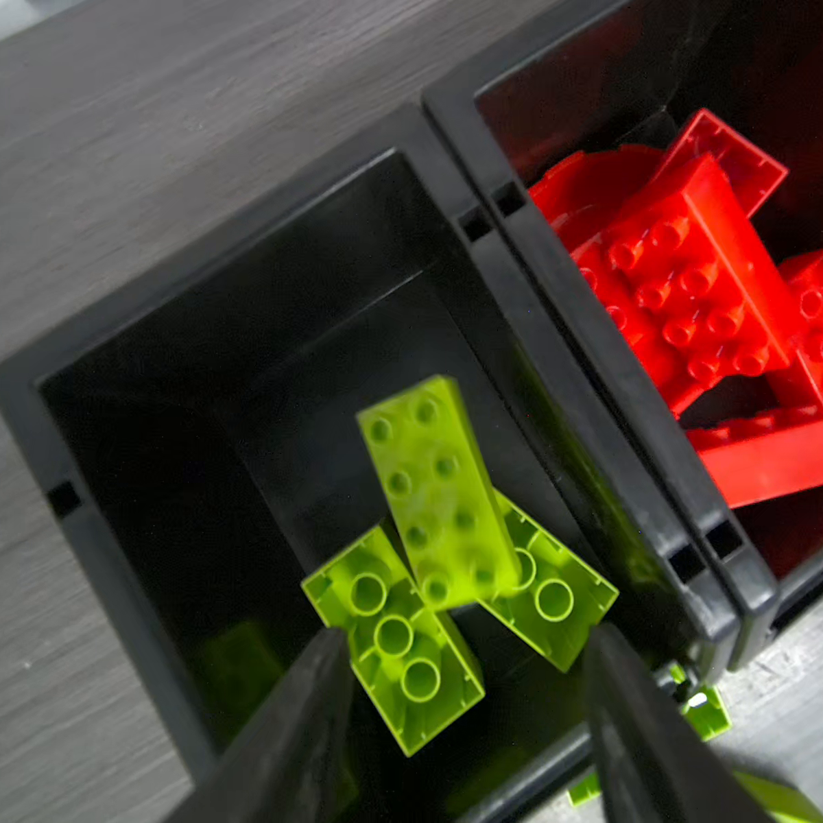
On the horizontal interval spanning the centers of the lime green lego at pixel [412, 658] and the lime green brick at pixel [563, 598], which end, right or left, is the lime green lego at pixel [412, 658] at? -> left
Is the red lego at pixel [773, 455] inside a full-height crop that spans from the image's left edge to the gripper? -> no
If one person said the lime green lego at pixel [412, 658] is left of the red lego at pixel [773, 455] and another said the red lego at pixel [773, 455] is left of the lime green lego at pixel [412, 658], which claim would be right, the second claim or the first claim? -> the first claim
